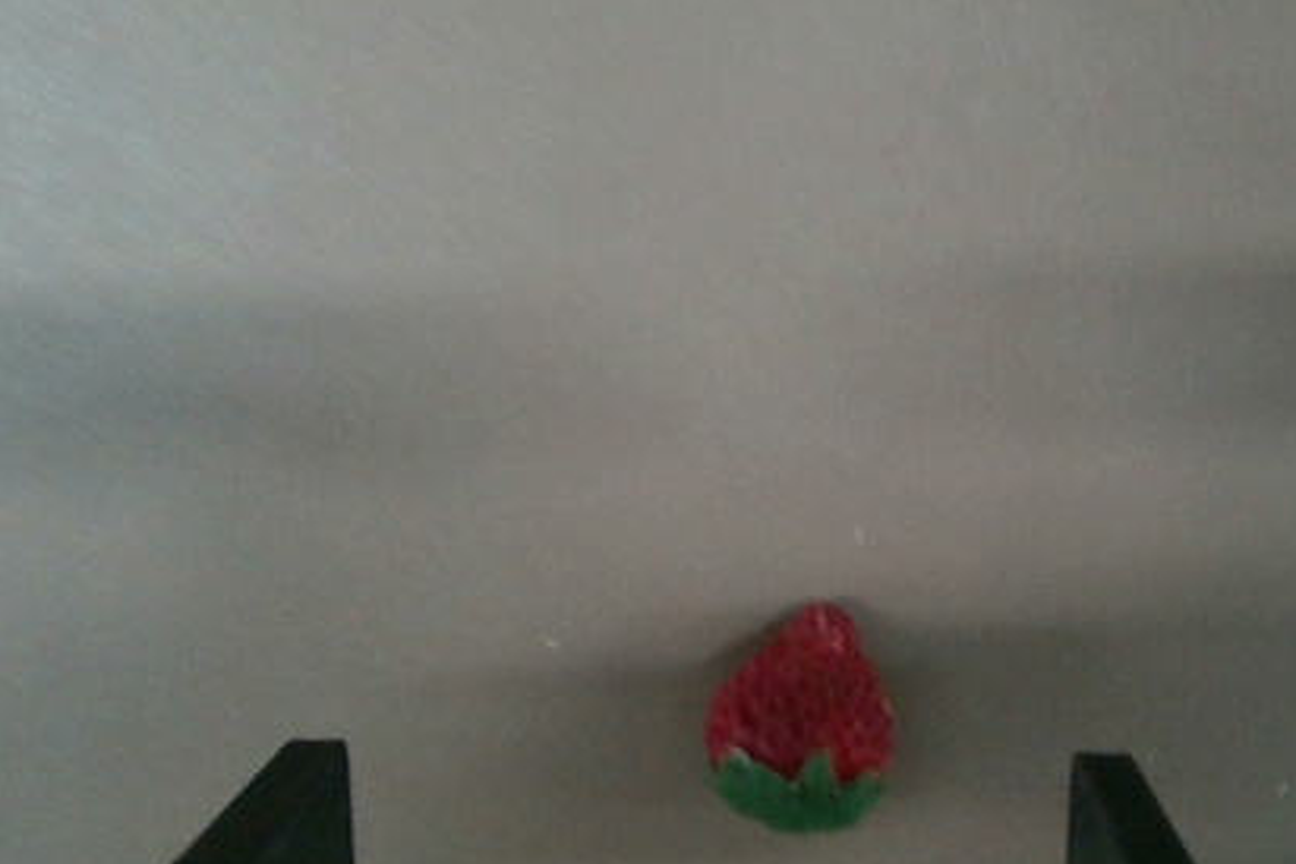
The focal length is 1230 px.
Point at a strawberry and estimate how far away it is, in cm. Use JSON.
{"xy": [802, 739], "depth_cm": 20.0}
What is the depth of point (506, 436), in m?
0.209
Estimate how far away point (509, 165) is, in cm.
20.5
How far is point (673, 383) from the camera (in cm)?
21.0
